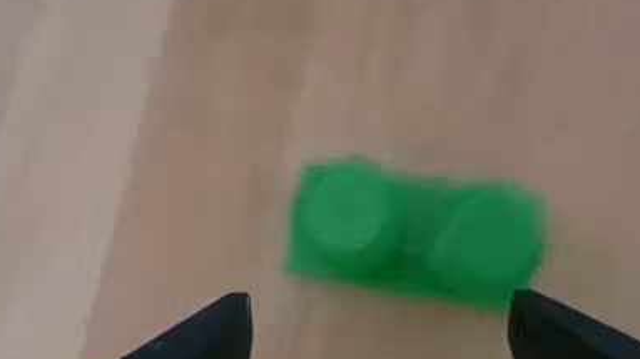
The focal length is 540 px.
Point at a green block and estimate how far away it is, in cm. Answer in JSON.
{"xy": [396, 232], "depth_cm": 12.3}
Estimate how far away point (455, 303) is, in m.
0.151
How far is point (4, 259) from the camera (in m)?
0.166
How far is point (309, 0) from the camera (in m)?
0.169
